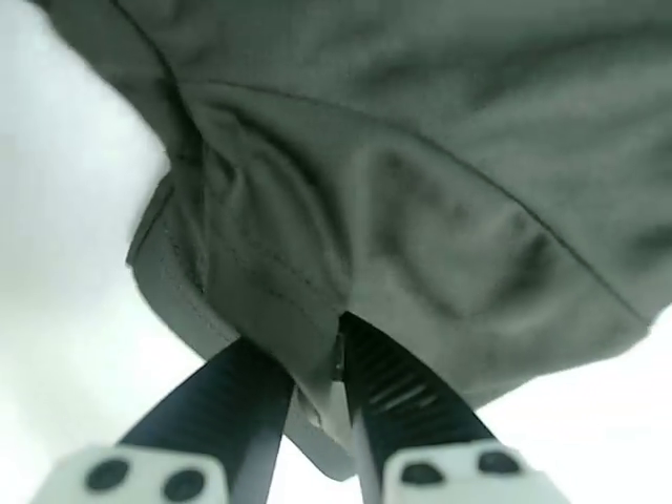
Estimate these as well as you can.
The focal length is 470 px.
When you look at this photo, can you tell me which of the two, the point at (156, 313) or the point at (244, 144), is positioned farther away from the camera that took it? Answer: point at (156, 313)
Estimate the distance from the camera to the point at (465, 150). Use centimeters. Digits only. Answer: 11.5
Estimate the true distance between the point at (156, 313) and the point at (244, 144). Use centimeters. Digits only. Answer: 6.4
